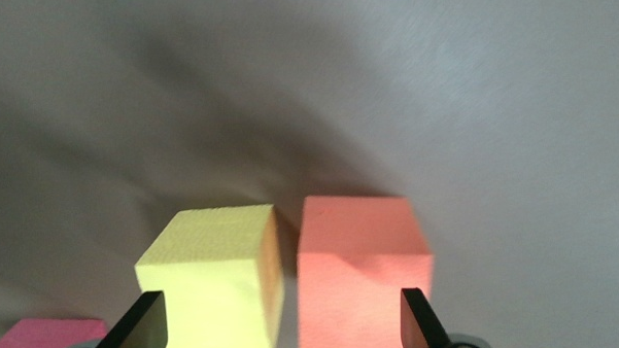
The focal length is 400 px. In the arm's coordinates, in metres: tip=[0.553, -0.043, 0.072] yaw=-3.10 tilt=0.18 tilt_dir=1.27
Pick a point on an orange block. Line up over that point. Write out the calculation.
Orange block: pixel (364, 249)
Where the gripper would land: (298, 212)
Gap right in the picture ≈ 0.034 m
Gap up in the picture ≈ 0.009 m, ignoring height (the point only appears below the landing spot because of the viewpoint)
Picture right, in the arm's axes = (cos(yaw), sin(yaw)) = (cos(-3.10), sin(-3.10)) = (-0.999, -0.042)
Picture up, in the arm's axes = (-sin(yaw), cos(yaw)) = (0.042, -0.999)
Move = gap right * picture right + gap up * picture up = 0.034 * (-0.999, -0.042) + 0.009 * (0.042, -0.999) = (-0.034, -0.010) m
New position = tip + move = (0.553, -0.043) + (-0.034, -0.010) = (0.519, -0.053) m
Length of the move = sqrt((-0.034)^2 + (-0.010)^2) = 0.035 m
Lined up already (within 0.02 m)? 0.035 >= 0.02, so no
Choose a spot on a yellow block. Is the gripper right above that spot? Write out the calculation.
Yellow block: pixel (212, 263)
Where the gripper would land: (298, 212)
Gap right in the picture ≈ -0.035 m
Gap up in the picture ≈ 0.001 m
Picture right, in the arm's axes = (cos(yaw), sin(yaw)) = (cos(-3.10), sin(-3.10)) = (-0.999, -0.042)
Picture up, in the arm's axes = (-sin(yaw), cos(yaw)) = (0.042, -0.999)
Move = gap right * picture right + gap up * picture up = -0.035 * (-0.999, -0.042) + 0.001 * (0.042, -0.999) = (0.035, 0.000) m
New position = tip + move = (0.553, -0.043) + (0.035, 0.000) = (0.588, -0.043) m
Length of the move = sqrt(0.035^2 + 0.000^2) = 0.035 m
Lined up (within 0.02 m)? 0.035 >= 0.02, so no
